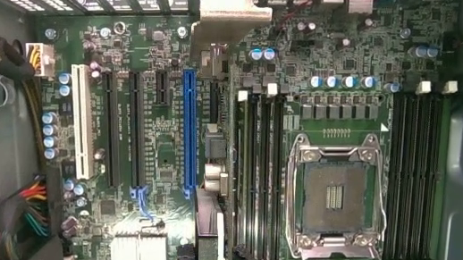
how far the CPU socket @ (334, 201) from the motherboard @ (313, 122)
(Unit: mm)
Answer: The distance is about 66 millimeters.
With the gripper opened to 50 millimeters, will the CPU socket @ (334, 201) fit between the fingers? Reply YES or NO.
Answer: NO
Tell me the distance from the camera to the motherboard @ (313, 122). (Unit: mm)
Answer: It's about 276 millimeters away.
